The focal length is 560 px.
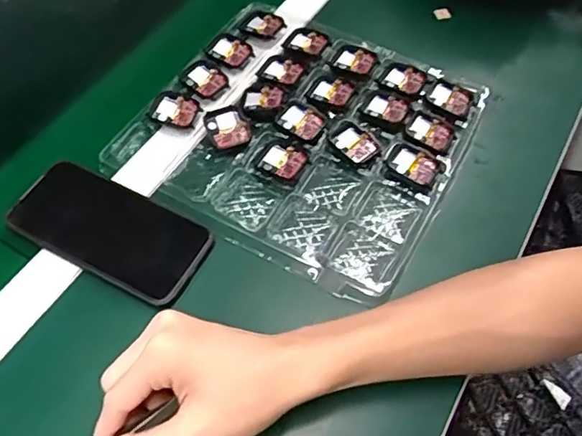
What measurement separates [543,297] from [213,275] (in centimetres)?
24.8

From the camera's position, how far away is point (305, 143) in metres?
0.506

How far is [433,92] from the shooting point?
53.0 cm

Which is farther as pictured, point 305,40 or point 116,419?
point 305,40

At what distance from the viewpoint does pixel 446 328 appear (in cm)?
37.1

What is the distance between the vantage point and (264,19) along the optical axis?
589 mm

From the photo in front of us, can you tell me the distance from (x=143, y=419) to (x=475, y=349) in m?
0.226

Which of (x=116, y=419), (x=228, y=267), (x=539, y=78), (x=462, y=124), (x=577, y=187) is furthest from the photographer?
(x=577, y=187)

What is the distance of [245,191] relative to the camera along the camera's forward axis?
487 millimetres

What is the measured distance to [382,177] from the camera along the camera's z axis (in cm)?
48.7

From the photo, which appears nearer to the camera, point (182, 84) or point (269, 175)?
point (269, 175)

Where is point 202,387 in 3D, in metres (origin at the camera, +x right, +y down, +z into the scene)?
(-0.053, 0.102, 0.335)

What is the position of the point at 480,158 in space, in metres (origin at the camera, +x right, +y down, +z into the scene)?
(0.175, -0.055, 0.513)

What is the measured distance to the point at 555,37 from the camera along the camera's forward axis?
0.614m

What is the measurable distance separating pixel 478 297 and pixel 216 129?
0.891 ft

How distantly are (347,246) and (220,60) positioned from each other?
0.244m

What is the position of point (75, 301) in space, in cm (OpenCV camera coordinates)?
(-20.4, 7.9, 52.6)

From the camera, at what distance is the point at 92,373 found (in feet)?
1.821

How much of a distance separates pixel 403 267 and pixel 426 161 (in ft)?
0.336

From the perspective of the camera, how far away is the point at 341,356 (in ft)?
1.176

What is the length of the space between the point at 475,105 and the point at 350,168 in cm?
14.5

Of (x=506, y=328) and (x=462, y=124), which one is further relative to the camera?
(x=462, y=124)

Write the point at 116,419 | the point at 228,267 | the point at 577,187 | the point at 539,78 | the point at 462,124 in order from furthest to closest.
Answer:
the point at 577,187
the point at 539,78
the point at 462,124
the point at 228,267
the point at 116,419
